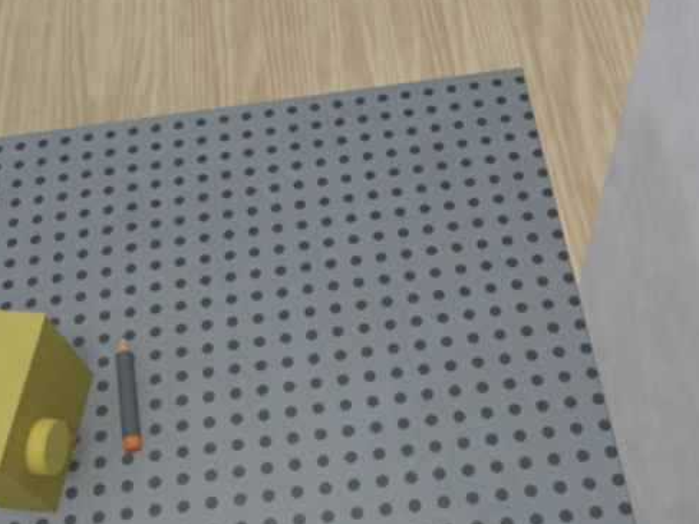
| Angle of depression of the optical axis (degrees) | 59 |
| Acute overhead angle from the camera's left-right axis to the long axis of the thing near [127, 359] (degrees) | 79 |
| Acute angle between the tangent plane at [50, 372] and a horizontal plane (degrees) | 90 |
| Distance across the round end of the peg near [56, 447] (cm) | 4 |
